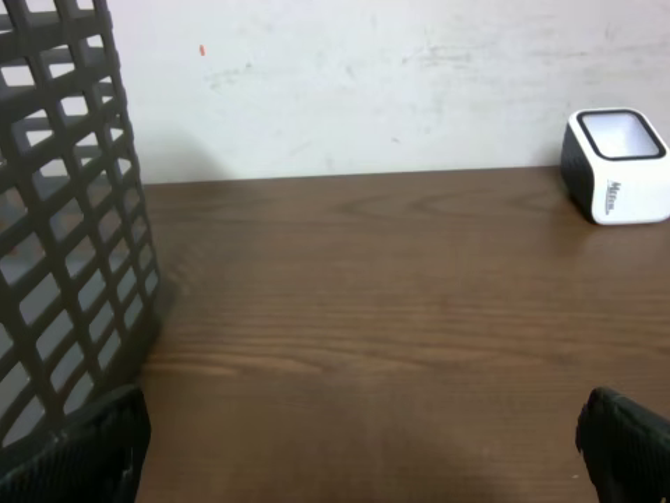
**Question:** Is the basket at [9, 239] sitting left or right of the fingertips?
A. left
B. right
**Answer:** A.

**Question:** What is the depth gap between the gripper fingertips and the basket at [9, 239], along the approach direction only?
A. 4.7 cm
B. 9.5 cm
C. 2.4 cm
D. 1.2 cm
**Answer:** B.

